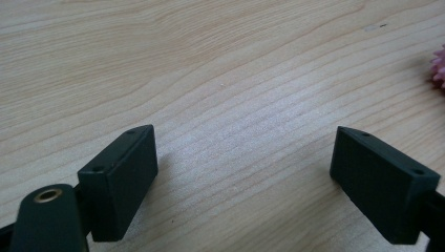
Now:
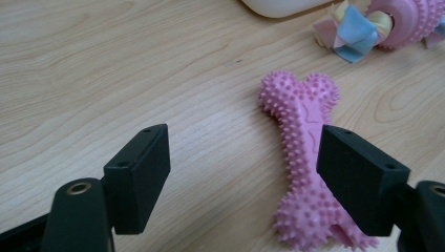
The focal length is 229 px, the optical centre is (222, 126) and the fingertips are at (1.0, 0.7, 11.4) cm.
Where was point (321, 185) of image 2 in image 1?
out of view
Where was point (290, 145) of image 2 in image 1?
out of view
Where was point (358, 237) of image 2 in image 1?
out of view
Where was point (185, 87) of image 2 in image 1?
[318, 52]
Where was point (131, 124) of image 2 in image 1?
[255, 91]
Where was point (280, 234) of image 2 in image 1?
out of view
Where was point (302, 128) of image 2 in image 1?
out of view
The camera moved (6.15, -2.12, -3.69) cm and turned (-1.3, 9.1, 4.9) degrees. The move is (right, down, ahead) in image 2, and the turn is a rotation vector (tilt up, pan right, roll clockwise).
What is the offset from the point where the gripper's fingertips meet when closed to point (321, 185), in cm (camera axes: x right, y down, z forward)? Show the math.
Same point in image 1: out of view, so can't triangulate
Estimated depth ≈ 12.7 cm
Right of the camera = (x - centre x) × depth / focal length = (321 - 222) × 12.7 / 229 = 5.5 cm
Down from the camera = (y - centre y) × depth / focal length = (185 - 126) × 12.7 / 229 = 3.3 cm
Offset = (right, down, depth) - fingertips = (5.5, 3.3, 12.7) - (1.0, 0.7, 11.4) = (4.5, 2.6, 1.3) cm
Would closing now pinch that exact spot? no
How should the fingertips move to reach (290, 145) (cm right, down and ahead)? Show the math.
Same point in image 1: out of view, so can't triangulate
Estimated depth ≈ 14.6 cm
Right of the camera = (x - centre x) × depth / focal length = (290 - 222) × 14.6 / 229 = 4.3 cm
Down from the camera = (y - centre y) × depth / focal length = (145 - 126) × 14.6 / 229 = 1.2 cm
Offset = (right, down, depth) - fingertips = (4.3, 1.2, 14.6) - (1.0, 0.7, 11.4) = (3.3, 0.5, 3.2) cm
Would closing now pinch that exact spot? no
